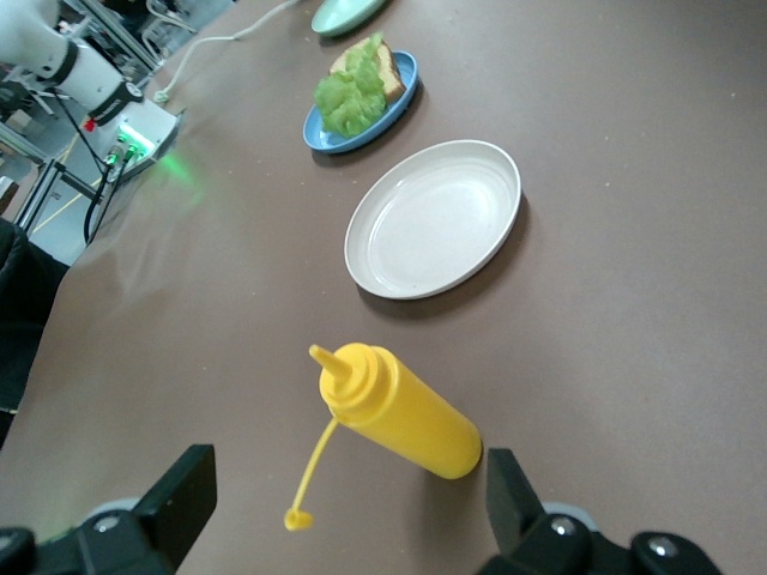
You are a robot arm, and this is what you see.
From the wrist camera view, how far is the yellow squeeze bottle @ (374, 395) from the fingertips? Close to 78 mm.
